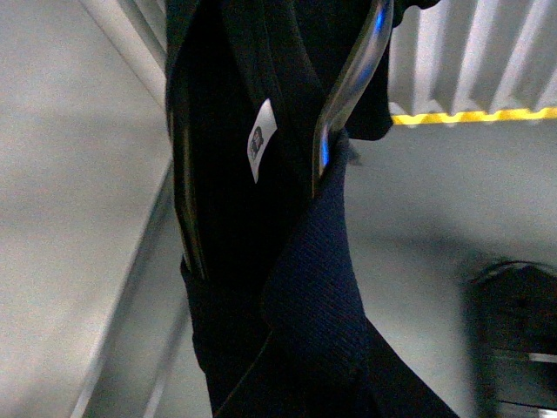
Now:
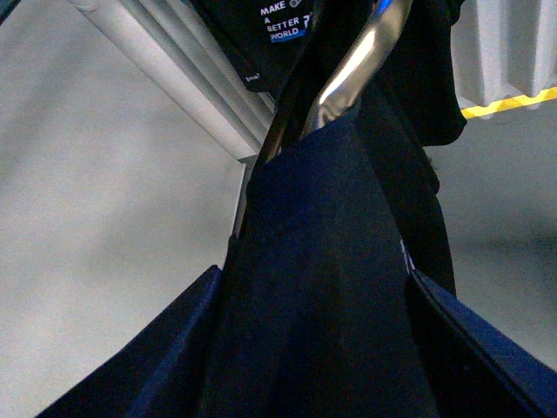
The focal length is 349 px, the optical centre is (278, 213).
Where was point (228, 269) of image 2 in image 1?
on the gripper
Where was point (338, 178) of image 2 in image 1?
moved
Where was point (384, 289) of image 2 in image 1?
on the gripper
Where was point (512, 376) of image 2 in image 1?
on the gripper
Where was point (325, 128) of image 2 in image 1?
moved
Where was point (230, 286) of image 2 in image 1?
on the gripper
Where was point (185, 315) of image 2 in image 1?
on the gripper
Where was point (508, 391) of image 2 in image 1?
on the gripper
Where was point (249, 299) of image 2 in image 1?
on the gripper
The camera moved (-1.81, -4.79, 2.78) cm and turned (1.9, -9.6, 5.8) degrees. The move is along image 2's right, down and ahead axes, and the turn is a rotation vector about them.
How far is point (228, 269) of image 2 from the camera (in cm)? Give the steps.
In image 1: it moves with the camera, so can't triangulate
Depth ≈ 9.0 cm
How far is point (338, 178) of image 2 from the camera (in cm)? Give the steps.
In image 1: it moved, so can't triangulate
Depth ≈ 8.7 cm
